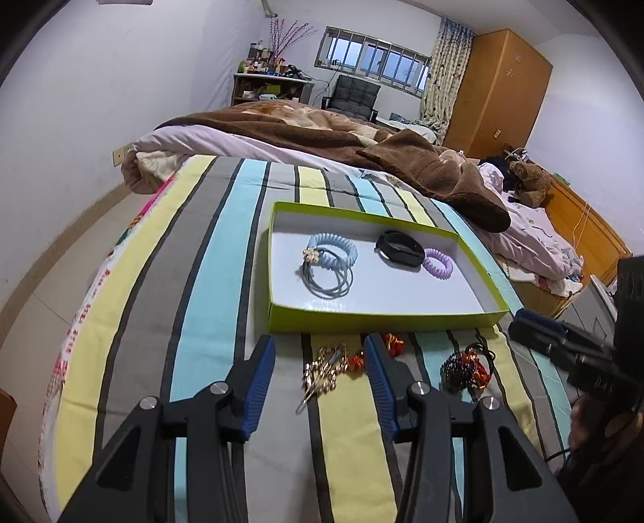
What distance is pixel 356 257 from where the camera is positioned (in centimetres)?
27.0

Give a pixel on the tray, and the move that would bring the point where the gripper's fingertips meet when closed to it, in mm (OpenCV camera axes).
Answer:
(382,316), offset (51, -4, 57)

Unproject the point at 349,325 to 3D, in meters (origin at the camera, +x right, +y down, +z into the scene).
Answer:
(0.025, 0.038, 0.193)

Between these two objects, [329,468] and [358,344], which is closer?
[329,468]

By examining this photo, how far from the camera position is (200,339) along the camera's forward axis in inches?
6.62

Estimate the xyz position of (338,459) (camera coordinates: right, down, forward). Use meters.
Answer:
(0.013, 0.120, 0.131)

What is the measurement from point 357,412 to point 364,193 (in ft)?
1.17

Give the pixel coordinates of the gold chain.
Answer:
(324,372)

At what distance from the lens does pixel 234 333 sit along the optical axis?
18.0 cm

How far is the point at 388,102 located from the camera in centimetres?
209.7

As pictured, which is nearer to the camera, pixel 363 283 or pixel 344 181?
pixel 363 283

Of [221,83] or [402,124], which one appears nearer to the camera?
[221,83]

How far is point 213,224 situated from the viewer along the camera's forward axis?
267 mm

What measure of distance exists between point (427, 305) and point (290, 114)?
1027 mm

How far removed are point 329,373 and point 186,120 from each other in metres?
0.77

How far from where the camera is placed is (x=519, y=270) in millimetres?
674

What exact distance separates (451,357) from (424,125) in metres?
2.66

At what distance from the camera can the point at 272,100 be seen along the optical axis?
125.5 centimetres

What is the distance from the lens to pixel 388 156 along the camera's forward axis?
69.8 cm
